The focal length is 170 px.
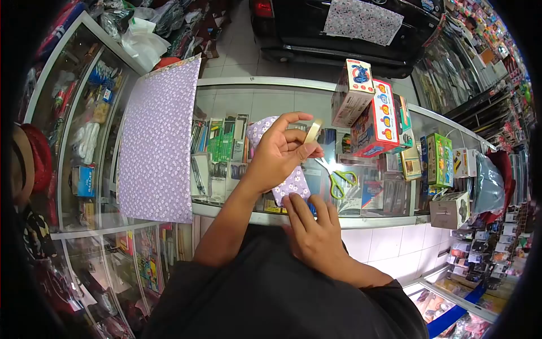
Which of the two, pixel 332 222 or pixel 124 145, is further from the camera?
pixel 124 145

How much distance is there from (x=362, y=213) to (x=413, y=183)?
0.23 m

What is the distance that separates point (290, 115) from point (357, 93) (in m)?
0.12

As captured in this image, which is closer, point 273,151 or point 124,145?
point 273,151

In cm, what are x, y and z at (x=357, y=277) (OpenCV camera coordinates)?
(15.4, 21.4, 25.8)

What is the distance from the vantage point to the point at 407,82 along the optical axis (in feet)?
4.96

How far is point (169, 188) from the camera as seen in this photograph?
387 mm

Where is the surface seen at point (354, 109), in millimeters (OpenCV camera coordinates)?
(150, -111, 303)

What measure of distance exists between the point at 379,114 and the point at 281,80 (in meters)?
0.27

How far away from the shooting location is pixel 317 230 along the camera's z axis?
25.3 cm

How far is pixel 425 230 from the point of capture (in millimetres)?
1284

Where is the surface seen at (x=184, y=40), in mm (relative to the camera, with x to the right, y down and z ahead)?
(-678, -918, 869)

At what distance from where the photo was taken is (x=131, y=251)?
1.833 feet

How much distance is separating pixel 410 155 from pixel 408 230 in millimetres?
1494

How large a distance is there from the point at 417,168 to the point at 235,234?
497 millimetres

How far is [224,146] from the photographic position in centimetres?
61.2

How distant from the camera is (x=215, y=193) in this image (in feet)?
1.87

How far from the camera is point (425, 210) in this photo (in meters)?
0.53

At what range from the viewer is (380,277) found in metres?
0.28

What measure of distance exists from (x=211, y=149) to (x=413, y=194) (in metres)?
0.69
